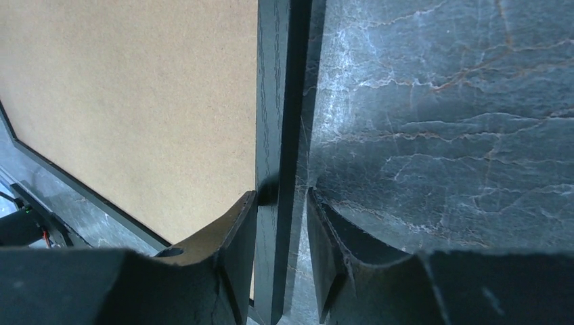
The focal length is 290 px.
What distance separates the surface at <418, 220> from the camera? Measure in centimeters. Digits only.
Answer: 12.4
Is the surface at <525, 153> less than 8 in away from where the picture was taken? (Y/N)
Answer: Y.
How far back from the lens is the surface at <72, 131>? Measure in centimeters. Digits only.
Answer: 27.3
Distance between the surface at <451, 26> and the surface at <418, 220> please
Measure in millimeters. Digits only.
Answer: 75
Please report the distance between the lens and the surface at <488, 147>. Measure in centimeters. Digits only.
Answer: 9.9
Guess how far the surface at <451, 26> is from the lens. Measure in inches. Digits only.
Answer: 3.6
